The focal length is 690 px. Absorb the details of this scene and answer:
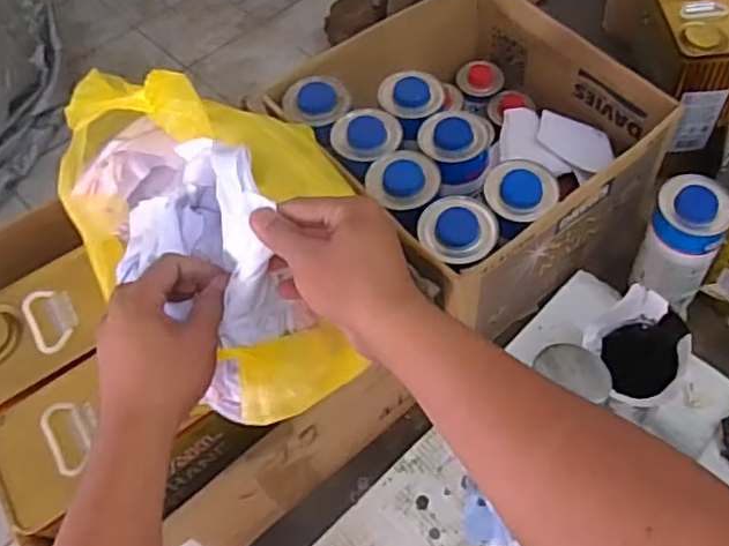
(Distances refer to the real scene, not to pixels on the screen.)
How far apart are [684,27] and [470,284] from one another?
449 millimetres

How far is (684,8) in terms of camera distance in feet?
2.654

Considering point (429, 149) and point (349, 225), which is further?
point (429, 149)

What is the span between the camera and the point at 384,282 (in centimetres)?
40.8

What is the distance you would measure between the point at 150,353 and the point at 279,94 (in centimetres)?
46.5

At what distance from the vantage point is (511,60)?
3.232ft

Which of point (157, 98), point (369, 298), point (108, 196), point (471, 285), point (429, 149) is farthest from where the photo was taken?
point (429, 149)

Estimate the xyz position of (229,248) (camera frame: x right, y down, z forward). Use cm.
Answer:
(-9.2, -1.9, 49.6)

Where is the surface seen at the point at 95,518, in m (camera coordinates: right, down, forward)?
(-0.141, 0.129, 0.411)

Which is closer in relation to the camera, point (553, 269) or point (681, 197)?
point (681, 197)

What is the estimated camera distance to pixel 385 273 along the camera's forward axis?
413 mm

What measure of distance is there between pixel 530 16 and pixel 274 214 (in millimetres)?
608

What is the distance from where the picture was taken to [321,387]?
549mm

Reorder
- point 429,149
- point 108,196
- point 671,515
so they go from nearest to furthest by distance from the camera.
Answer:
point 671,515
point 108,196
point 429,149

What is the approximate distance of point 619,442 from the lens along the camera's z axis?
33.1cm

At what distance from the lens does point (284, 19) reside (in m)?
2.278

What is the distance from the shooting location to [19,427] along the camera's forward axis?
616mm

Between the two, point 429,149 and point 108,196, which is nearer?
point 108,196

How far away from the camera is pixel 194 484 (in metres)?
0.644

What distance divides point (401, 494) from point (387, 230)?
0.437 meters

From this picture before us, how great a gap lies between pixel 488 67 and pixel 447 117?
0.883 feet

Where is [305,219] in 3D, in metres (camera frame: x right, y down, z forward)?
(-0.037, -0.036, 0.460)

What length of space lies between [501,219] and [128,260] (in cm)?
36.2
